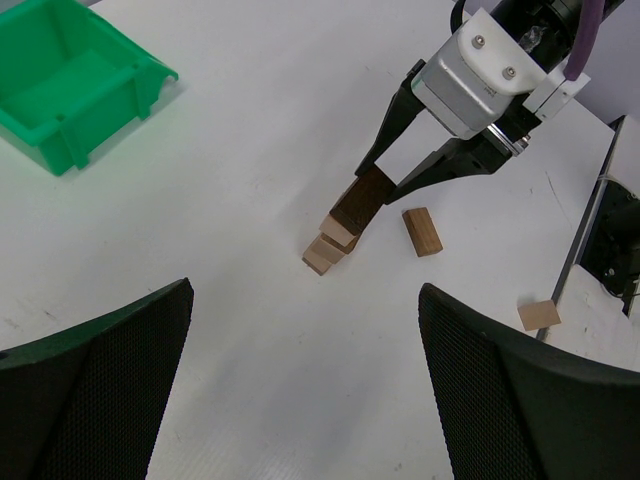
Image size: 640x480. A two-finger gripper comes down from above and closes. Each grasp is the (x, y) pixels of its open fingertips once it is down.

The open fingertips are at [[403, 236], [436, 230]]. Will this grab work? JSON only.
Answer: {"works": true}

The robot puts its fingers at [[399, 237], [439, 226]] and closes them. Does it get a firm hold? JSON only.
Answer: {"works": true}

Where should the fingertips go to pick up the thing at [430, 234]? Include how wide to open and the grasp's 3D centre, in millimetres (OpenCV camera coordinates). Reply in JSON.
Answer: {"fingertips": [[411, 204], [431, 263]], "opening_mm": 82, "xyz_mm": [130, -12, 494]}

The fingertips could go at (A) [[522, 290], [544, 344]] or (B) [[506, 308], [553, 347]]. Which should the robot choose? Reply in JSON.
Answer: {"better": "A", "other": "slips"}

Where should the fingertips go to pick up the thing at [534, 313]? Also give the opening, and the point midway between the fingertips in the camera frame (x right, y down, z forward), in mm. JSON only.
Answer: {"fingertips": [[510, 297], [559, 335]], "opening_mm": 81, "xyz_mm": [275, 94, 492]}

